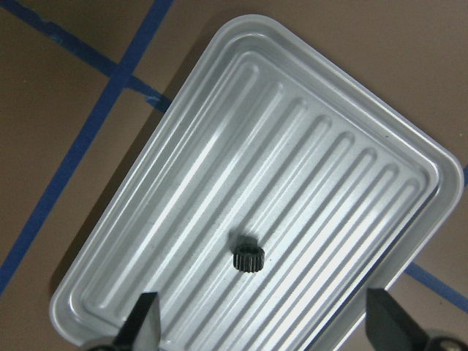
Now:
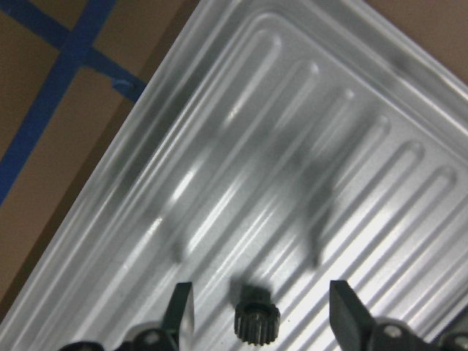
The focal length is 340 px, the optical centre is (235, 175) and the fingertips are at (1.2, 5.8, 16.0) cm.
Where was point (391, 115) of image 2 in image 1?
[332, 115]
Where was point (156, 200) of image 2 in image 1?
[177, 177]
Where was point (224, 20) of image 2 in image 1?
[221, 56]
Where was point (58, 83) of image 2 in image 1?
[108, 100]
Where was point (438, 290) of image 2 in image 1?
[370, 233]
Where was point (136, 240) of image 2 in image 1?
[163, 206]
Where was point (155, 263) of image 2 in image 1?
[176, 222]
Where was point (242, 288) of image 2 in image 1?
[237, 237]
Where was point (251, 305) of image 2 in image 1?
[244, 248]
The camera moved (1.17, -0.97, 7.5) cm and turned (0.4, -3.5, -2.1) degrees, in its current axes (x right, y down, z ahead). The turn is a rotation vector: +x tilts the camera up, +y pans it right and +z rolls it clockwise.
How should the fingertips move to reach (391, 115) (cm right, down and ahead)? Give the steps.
In image 1: (332, 115)
Lens distortion: small
With the camera's turn undone = (332, 115) rotated by (-0.4, 3.5, 2.1) degrees = (357, 120)
Shift in x = 357 - 391 = -34 px
Pixels from centre = 357 - 235 = 122 px
Depth = (focal length · move right - pixels from centre · move ahead) / shift = (340 · 1.17 - 122 · 7.5) / (-34) = (397.8 - 915) / (-34) = -517.2 / (-34) = 15.2 cm
Right of the camera = (x - centre x) · depth / focal length = (391 - 235) · 15.2 / 340 = 7.0 cm
Down from the camera = (y - centre y) · depth / focal length = (115 - 175) · 15.2 / 340 = -2.7 cm
Offset = (right, down, depth) - fingertips = (7.0, -2.7, 15.2) - (1.2, 5.8, 16.0) = (5.8, -8.5, -0.8) cm
Would closing now pinch that exact spot? no
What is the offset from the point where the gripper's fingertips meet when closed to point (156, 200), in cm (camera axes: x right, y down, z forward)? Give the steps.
In image 1: (177, 177)
Lens distortion: small
With the camera's turn undone = (177, 177) rotated by (-0.4, 3.5, 2.1) degrees = (198, 178)
Shift in x = 198 - 156 = 42 px
Pixels from centre = 198 - 235 = -37 px
Depth = (focal length · move right - pixels from centre · move ahead) / shift = (340 · 1.17 - (-37) · 7.5) / 42 = (397.8 - (-277.5)) / 42 = 675.3 / 42 = 16.1 cm
Right of the camera = (x - centre x) · depth / focal length = (156 - 235) · 16.1 / 340 = -3.7 cm
Down from the camera = (y - centre y) · depth / focal length = (200 - 175) · 16.1 / 340 = 1.2 cm
Offset = (right, down, depth) - fingertips = (-3.7, 1.2, 16.1) - (1.2, 5.8, 16.0) = (-4.9, -4.6, 0.1) cm
Would closing now pinch that exact spot? no
